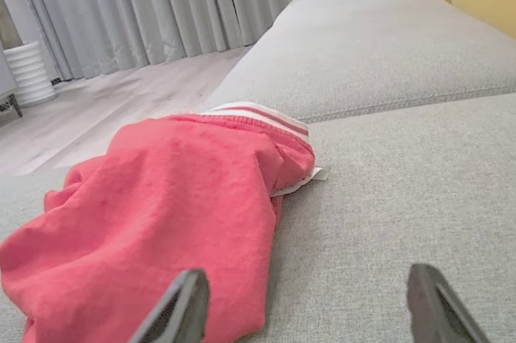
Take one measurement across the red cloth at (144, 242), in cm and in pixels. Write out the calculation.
True size ≈ 15.1 cm
Edge pixels: (0, 267), (277, 220)
Apparent size = √((277 - 0)² + (267 - 220)²) = 281 px
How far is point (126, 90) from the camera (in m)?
3.030
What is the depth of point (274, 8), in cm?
358.9
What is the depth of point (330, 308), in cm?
23.7
